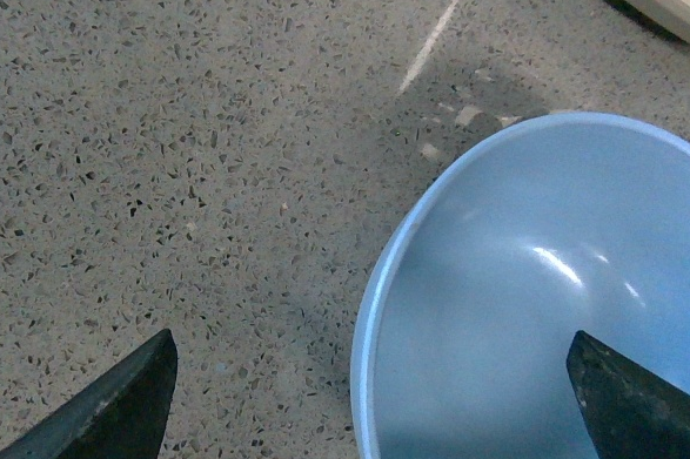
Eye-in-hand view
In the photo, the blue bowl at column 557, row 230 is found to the right of the gripper.
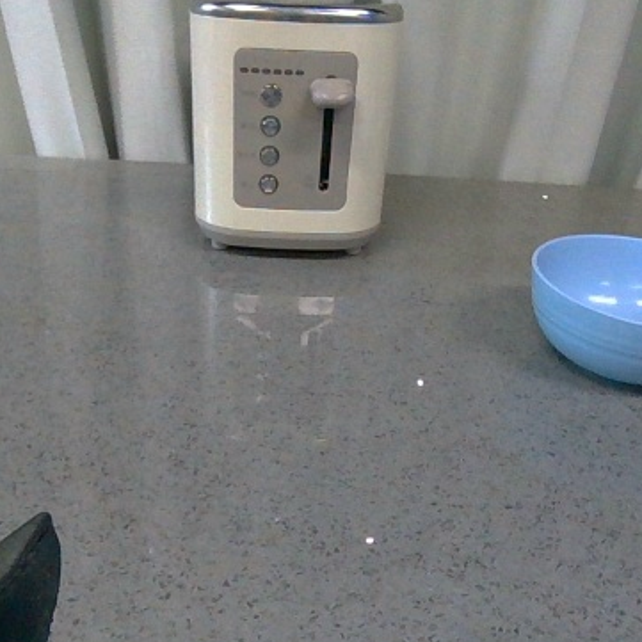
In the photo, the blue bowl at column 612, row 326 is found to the right of the gripper.
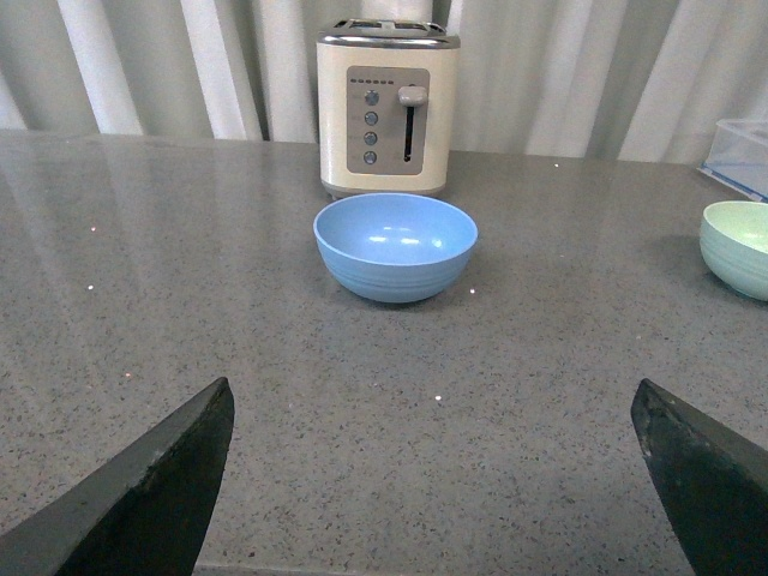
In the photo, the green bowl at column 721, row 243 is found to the right of the gripper.
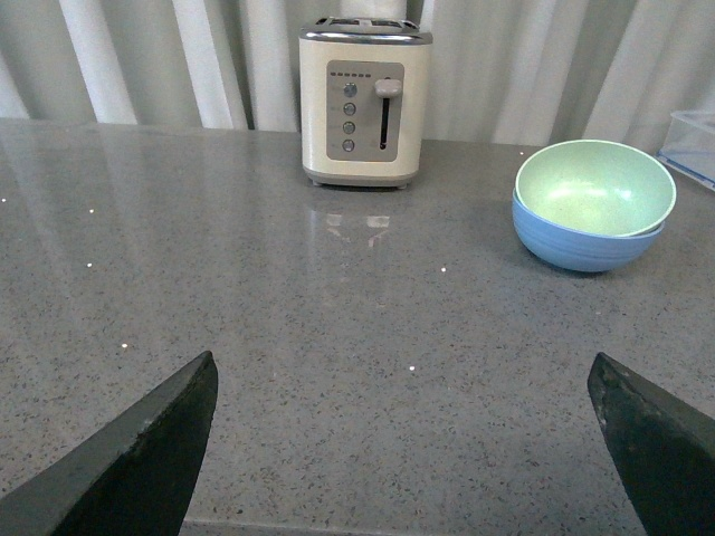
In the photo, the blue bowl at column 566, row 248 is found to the right of the gripper.
